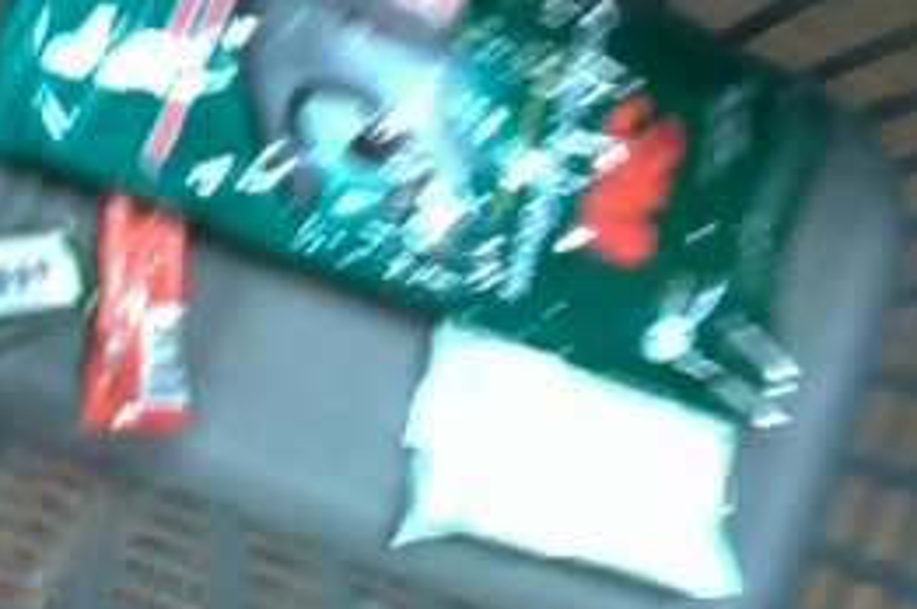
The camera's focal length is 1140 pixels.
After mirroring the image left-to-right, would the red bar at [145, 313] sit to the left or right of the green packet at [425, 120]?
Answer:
right
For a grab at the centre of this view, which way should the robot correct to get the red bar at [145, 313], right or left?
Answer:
left
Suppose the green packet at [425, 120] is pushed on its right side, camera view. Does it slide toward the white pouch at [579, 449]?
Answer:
no
